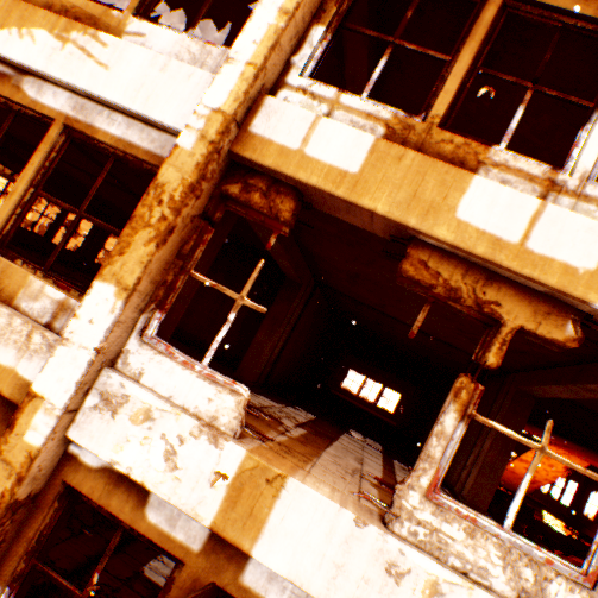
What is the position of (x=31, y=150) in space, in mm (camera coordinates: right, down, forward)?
(-7637, -4200, 11768)

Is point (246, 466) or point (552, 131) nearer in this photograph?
point (246, 466)

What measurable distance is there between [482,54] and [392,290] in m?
3.35

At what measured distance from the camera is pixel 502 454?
21.6 ft

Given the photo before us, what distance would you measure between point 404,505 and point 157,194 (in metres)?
3.44

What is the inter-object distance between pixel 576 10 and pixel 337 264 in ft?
13.4

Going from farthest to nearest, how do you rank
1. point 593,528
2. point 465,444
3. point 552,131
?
1. point 593,528
2. point 465,444
3. point 552,131

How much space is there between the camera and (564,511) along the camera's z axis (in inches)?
762

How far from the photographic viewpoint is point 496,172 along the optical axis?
3.42 m

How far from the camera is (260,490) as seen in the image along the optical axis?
3.00 metres

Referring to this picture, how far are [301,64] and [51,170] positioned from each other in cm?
290

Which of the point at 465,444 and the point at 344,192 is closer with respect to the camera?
the point at 344,192

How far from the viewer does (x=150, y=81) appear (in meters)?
4.19

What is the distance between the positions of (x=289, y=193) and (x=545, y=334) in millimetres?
2597

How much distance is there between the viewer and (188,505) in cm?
307

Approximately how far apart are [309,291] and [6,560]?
21.7 feet

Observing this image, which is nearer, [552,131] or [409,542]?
[409,542]

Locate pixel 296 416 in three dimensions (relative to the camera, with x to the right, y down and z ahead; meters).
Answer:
(-0.03, 2.11, 6.62)

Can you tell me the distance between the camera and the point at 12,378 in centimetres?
363

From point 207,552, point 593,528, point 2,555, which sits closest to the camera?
point 207,552

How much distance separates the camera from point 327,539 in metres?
2.82

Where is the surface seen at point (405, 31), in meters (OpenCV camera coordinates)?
(1.51, -3.70, 5.55)

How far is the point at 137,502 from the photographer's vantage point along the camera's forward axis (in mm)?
3278
